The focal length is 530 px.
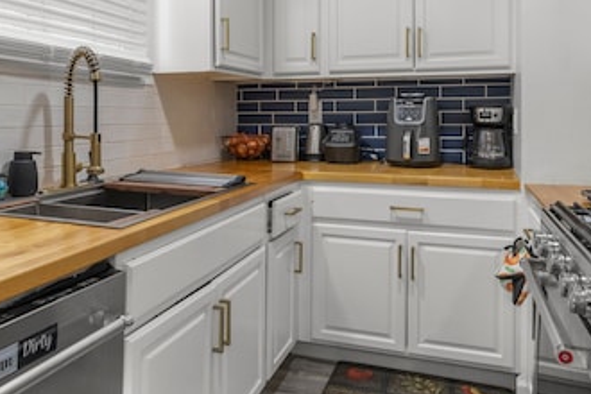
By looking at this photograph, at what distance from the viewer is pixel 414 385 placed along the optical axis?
2.41 m

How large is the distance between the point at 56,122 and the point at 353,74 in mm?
1456

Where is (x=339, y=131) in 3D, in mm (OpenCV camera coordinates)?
(235, -360, 2845)

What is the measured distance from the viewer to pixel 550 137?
2127mm

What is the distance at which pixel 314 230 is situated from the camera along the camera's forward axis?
2.48 m

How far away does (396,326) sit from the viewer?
2426mm

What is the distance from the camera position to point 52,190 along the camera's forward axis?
1.71m

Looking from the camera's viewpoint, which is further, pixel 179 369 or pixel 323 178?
pixel 323 178

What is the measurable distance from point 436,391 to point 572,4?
1.67 metres

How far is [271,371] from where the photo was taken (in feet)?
7.34

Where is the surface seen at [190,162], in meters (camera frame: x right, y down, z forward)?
(-0.54, -0.19, 2.74)

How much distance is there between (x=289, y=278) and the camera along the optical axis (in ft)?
7.90

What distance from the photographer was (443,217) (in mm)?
2282

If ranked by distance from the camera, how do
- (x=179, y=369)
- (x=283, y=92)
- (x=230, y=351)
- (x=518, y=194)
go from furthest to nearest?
(x=283, y=92), (x=518, y=194), (x=230, y=351), (x=179, y=369)

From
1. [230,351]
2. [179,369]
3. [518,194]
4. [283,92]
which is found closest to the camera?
[179,369]

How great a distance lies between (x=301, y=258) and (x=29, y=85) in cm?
135

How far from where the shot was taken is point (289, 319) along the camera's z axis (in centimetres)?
245

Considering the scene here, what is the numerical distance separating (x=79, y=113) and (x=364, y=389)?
1.61 meters

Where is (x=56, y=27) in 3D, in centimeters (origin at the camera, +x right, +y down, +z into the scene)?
(-83, -59, 178)

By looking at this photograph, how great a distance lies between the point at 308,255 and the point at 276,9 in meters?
1.29

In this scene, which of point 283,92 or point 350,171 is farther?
point 283,92

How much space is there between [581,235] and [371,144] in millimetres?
1787

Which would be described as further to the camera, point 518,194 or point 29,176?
point 518,194
